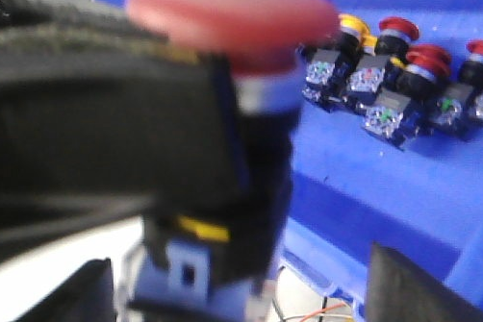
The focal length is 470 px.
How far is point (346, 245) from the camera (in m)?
0.436
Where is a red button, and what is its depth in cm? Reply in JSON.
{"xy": [247, 20], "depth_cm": 7.4}
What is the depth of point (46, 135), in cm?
8.1
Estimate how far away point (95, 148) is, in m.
0.080
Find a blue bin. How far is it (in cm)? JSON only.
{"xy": [450, 202], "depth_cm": 38.1}
